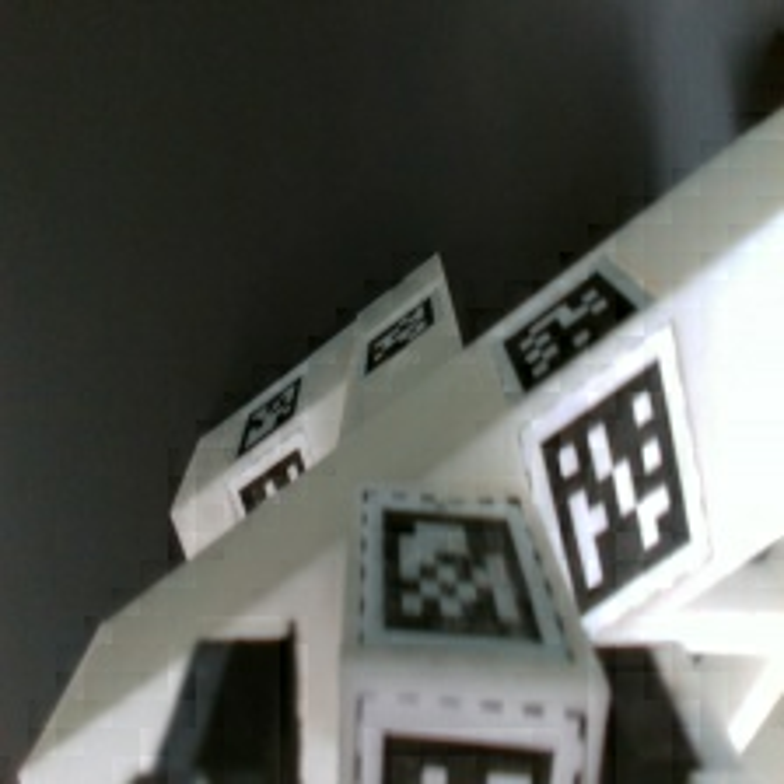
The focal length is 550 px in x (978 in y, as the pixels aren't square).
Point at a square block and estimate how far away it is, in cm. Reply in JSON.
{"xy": [463, 659], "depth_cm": 6.2}
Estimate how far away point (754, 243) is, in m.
0.083
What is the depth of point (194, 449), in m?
0.194
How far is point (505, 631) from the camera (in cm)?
6.6
